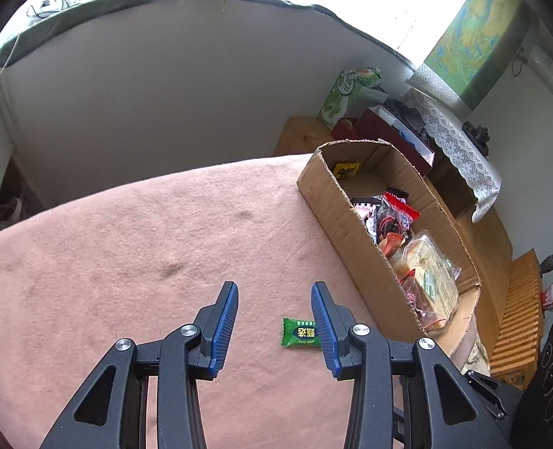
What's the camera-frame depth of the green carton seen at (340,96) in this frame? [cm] 76.9
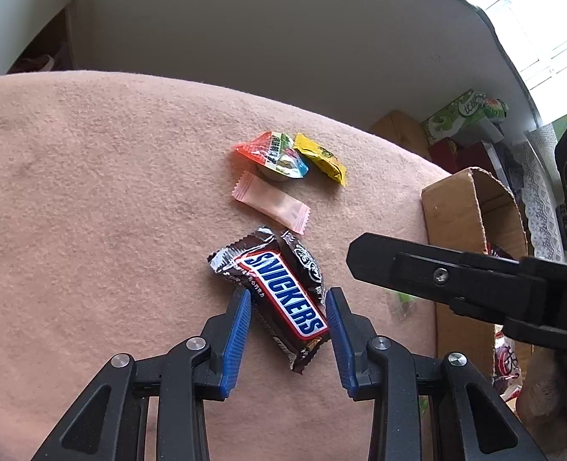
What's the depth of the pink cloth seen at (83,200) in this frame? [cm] 11.2
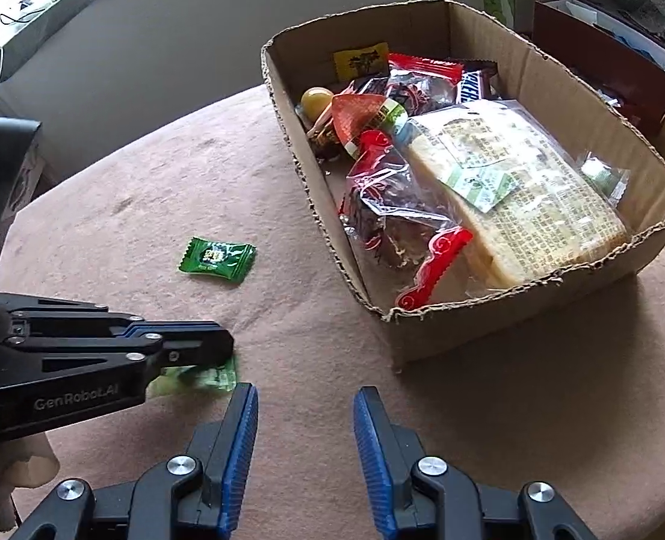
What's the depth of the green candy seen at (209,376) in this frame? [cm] 18.3
